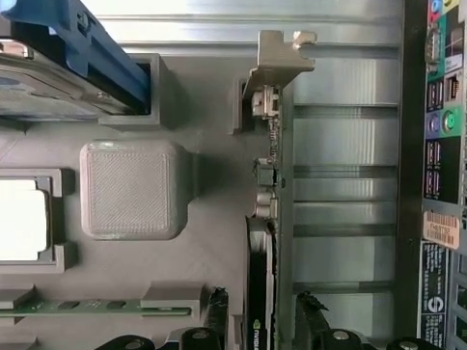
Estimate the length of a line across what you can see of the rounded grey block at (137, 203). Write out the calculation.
True size ~ 2.9 cm
Edges: (137, 139), (137, 240)
Apparent size = 240 - 139 = 101 px
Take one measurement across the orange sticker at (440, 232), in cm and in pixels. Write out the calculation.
True size ~ 1.7 cm
Edges: (438, 243), (445, 214)
Apparent size = sqrt((445 - 438)**2 + (243 - 214)**2) = 30 px
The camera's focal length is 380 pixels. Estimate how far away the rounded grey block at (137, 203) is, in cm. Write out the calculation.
Distance from the camera = focal length * true size / apparent size = 380 * 2.9 / 101 = 10.9 cm
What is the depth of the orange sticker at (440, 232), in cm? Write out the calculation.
Distance from the camera = focal length * true size / apparent size = 380 * 1.7 / 30 = 21.5 cm
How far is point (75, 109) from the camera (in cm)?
18.8
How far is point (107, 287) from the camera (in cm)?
24.7
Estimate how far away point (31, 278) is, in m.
0.243
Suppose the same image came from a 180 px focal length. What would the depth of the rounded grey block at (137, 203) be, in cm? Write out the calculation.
Distance from the camera = focal length * true size / apparent size = 180 * 2.9 / 101 = 5.2 cm
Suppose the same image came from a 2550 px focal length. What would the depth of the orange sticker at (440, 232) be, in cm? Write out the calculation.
Distance from the camera = focal length * true size / apparent size = 2550 * 1.7 / 30 = 144.5 cm
